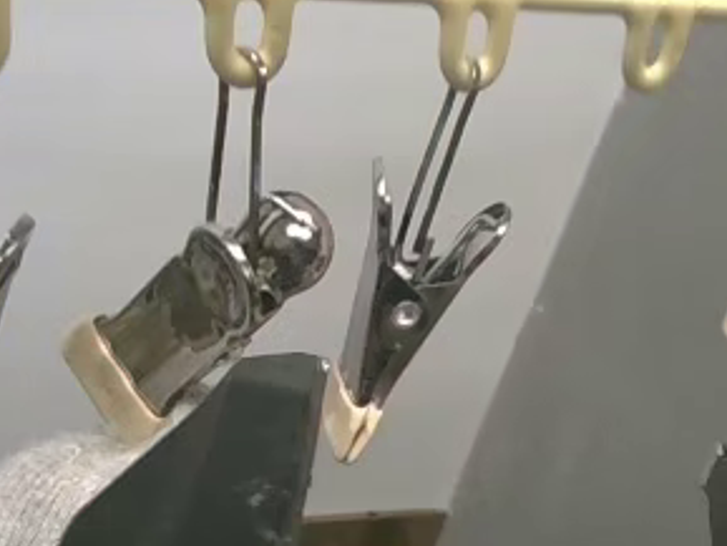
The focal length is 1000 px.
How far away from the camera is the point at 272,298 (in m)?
0.176

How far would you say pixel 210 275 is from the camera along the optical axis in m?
0.172

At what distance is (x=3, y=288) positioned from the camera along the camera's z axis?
0.170 m

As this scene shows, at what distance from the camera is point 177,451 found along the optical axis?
76mm

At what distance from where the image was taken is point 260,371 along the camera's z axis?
3.61 inches

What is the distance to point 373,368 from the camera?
199mm
